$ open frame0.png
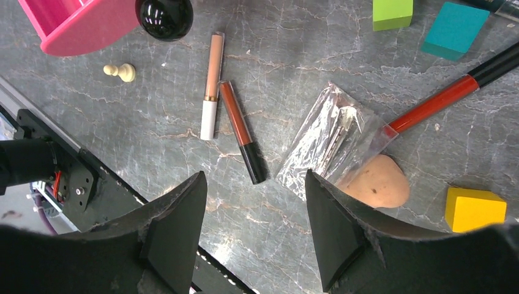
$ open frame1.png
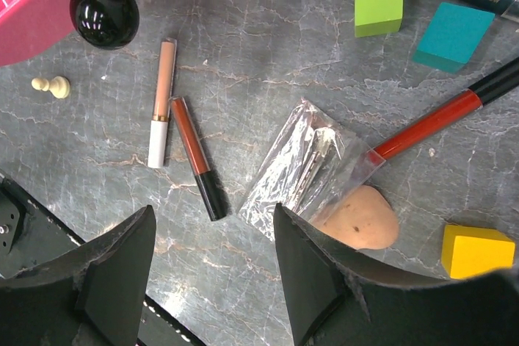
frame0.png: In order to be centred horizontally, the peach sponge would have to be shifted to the left.
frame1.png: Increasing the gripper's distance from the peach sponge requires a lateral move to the left.
